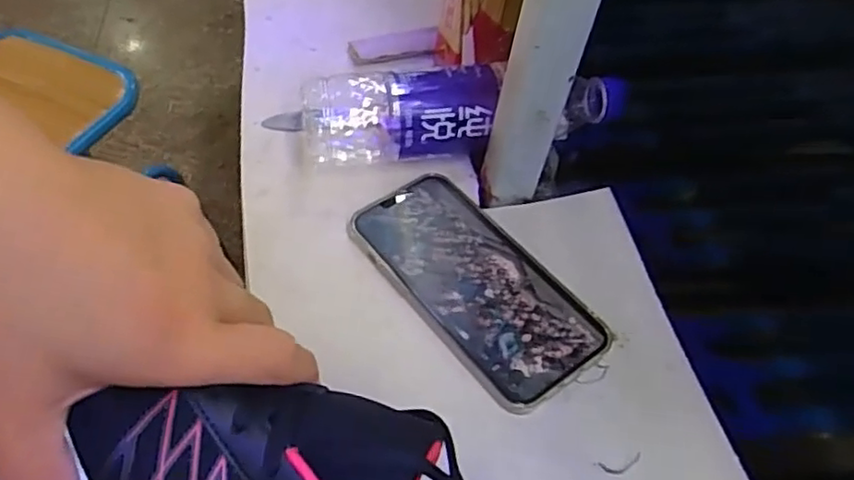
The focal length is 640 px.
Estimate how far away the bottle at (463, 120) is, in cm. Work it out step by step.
Opposite edges: (302, 122), (625, 100)
True size parallel to the image plane: about 22.8 cm
Size in the image = sqrt((625 - 302)^2 + (122 - 100)^2) = 324 px
Distance from the camera = focal length * true size / size in the image = 640 * 22.8 / 324 = 45.0 cm
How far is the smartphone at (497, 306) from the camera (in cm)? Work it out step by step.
Opposite edges: (392, 192), (567, 380)
True size parallel to the image plane: about 15.8 cm
Size in the image = sqrt((567 - 392)^2 + (380 - 192)^2) = 257 px
Distance from the camera = focal length * true size / size in the image = 640 * 15.8 / 257 = 39.3 cm
